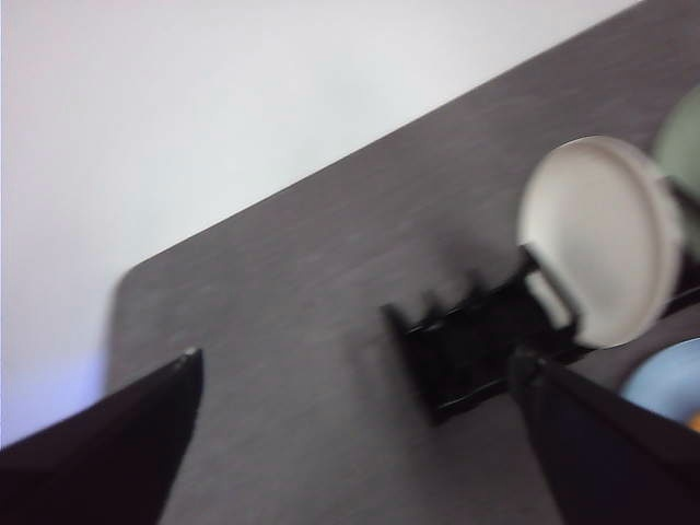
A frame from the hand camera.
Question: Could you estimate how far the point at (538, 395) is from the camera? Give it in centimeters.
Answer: 11 centimeters

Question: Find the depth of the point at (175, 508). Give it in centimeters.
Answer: 59 centimeters

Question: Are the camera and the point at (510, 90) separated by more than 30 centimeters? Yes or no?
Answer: yes

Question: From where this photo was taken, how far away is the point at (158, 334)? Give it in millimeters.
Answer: 802 millimeters

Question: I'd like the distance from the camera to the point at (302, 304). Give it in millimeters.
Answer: 723 millimeters

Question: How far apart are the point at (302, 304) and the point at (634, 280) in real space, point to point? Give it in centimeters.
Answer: 43 centimeters

